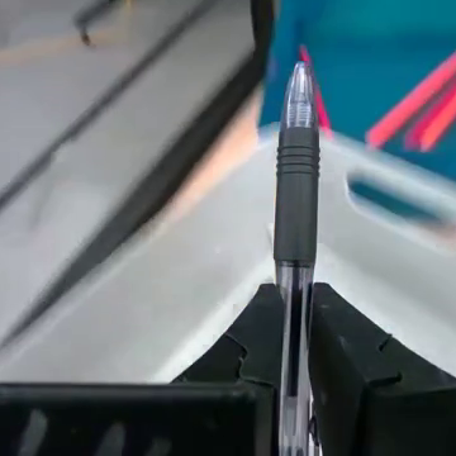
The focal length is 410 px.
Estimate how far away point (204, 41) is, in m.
2.116
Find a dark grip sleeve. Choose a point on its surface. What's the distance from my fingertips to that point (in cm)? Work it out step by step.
Where the fingertips would meet: pixel (295, 303), depth ≈ 11.0 cm
Dark grip sleeve: pixel (299, 152), depth ≈ 10.5 cm
Forward = object depth - fingertip depth = 10.5 - 11.0 = -0.5 cm
Right of the fingertips ≈ 0.1 cm
Down from the fingertips ≈ -3.9 cm
Distance = √(forward² + right² + down²) = √((-0.5)² + 0.1² + (-3.9)²) = 3.9 cm
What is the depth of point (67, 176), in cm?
157.9
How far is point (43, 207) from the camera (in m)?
1.495
